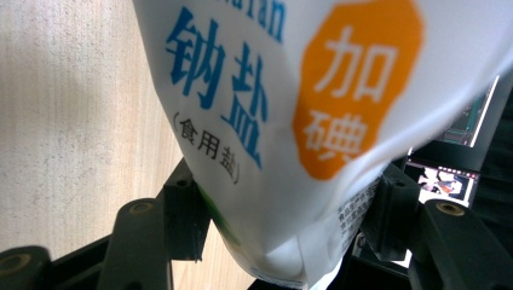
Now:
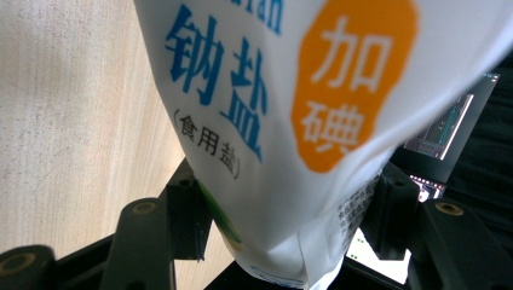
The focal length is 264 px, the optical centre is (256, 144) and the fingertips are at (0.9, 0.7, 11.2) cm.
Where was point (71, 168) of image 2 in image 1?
[96, 189]
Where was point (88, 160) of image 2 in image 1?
[112, 179]
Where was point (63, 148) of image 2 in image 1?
[86, 169]
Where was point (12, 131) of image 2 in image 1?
[37, 156]
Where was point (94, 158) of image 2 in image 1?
[117, 177]
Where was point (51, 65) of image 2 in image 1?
[68, 89]
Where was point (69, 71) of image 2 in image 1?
[86, 93]
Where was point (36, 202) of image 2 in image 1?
[66, 225]
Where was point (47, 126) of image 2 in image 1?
[70, 149]
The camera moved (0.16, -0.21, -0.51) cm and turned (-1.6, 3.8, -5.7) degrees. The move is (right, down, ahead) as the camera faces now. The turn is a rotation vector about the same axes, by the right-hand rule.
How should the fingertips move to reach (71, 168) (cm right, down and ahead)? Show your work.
Match in image 1: (96, 189)
Lens distortion: small
Without the rotation = (96, 189) rotated by (1.6, -3.8, 5.7) degrees = (68, 166)
Parallax in x = 68 - 71 = -3 px, too small to triangulate
Depth ~ 16.3 cm
Right of the camera = (x - centre x) * depth / focal length = (71 - 256) * 16.3 / 264 = -11.4 cm
Down from the camera = (y - centre y) * depth / focal length = (168 - 144) * 16.3 / 264 = 1.5 cm
Offset = (right, down, depth) - fingertips = (-11.4, 1.5, 16.3) - (0.9, 0.7, 11.2) = (-12.3, 0.8, 5.1) cm
If I closed now, would that point be between the fingertips? no
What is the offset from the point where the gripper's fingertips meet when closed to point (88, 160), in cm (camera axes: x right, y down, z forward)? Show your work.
Match in image 1: (112, 179)
Lens distortion: small
Without the rotation = (112, 179) rotated by (1.6, -3.8, 5.7) degrees = (86, 157)
Parallax in y = 157 - 160 = -3 px, too small to triangulate
Depth ~ 17.0 cm
Right of the camera = (x - centre x) * depth / focal length = (88 - 256) * 17.0 / 264 = -10.8 cm
Down from the camera = (y - centre y) * depth / focal length = (160 - 144) * 17.0 / 264 = 1.0 cm
Offset = (right, down, depth) - fingertips = (-10.8, 1.0, 17.0) - (0.9, 0.7, 11.2) = (-11.7, 0.3, 5.8) cm
If I closed now, would that point be between the fingertips? no
